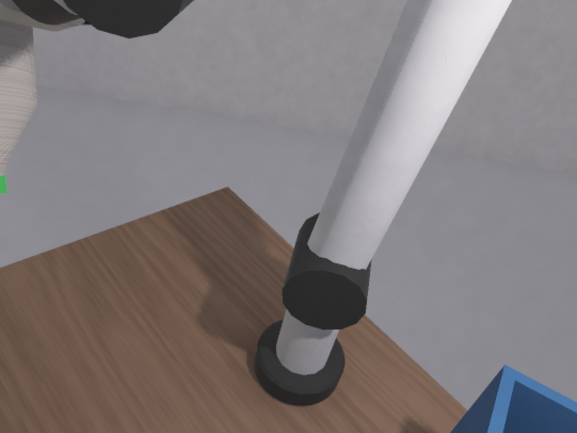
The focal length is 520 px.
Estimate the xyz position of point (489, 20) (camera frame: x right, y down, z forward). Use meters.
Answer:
(0.133, -0.130, 0.348)

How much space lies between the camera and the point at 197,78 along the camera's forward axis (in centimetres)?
273.1

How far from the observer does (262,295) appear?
75.1cm

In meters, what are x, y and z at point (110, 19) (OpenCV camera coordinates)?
(-0.102, -0.113, 0.309)

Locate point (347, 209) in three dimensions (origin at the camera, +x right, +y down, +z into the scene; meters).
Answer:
(0.052, -0.006, 0.463)

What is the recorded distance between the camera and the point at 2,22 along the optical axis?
43.0 cm

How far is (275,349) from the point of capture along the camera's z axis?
64.4 cm

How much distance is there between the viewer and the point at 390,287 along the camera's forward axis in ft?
6.952

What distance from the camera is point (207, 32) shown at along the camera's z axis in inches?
101.48

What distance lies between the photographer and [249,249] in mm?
819

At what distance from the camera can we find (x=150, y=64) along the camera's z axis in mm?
2684

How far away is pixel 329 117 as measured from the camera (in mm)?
2879
